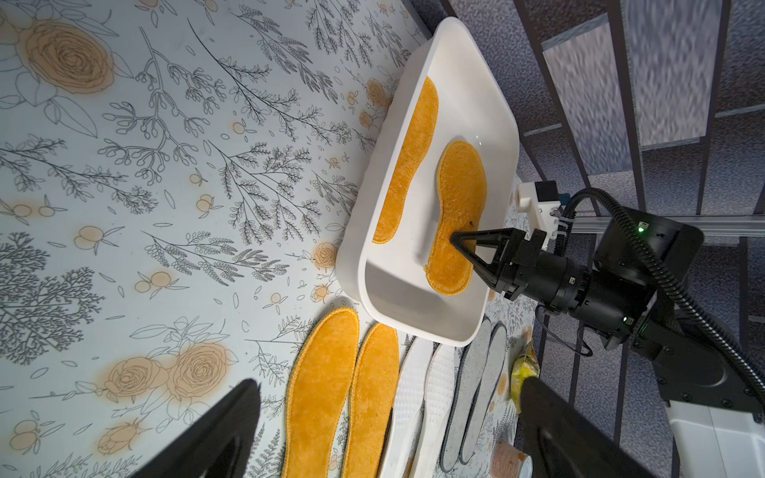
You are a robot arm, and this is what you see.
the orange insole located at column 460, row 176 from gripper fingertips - 37.7 cm
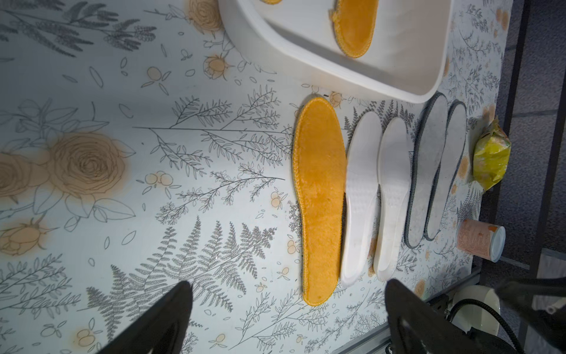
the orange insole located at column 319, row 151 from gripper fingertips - 16.0 cm
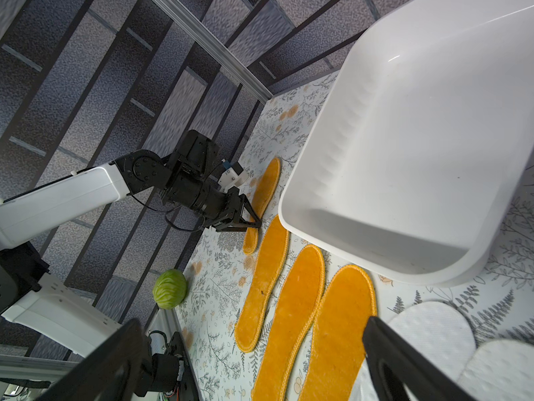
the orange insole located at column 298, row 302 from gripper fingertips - 26.0 cm
